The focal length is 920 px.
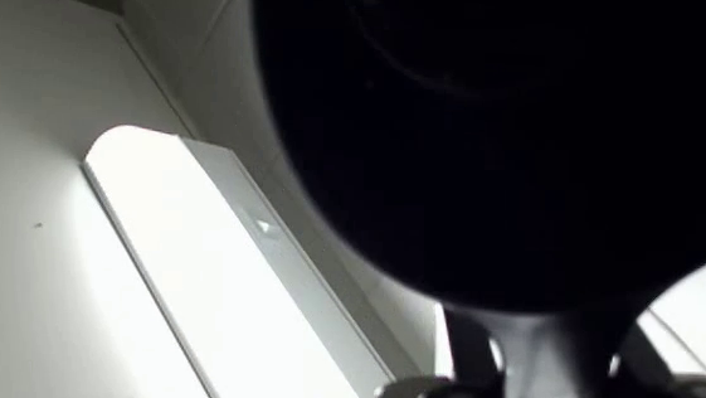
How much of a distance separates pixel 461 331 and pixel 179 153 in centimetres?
35.8

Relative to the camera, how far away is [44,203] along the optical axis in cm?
43.2

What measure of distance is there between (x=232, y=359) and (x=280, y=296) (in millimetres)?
40

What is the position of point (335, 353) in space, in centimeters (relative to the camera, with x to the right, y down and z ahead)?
(-0.8, 7.0, 41.7)

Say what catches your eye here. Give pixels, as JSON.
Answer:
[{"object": "measuring cup", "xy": [628, 134]}]

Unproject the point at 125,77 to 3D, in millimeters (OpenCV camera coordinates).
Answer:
(-145, -77, 594)

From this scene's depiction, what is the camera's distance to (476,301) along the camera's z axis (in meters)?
0.13

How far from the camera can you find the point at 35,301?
375 mm

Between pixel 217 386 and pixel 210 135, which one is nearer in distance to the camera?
pixel 217 386

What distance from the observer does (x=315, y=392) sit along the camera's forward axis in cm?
39.9

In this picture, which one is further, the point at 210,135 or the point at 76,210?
the point at 210,135

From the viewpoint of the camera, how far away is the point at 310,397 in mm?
397

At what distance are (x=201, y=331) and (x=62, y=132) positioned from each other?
0.15 meters

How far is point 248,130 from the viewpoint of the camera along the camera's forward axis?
568 millimetres

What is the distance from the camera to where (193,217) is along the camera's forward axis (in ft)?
1.50

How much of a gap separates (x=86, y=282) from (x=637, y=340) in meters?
0.31

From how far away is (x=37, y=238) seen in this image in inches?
15.97

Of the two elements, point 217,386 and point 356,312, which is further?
point 356,312
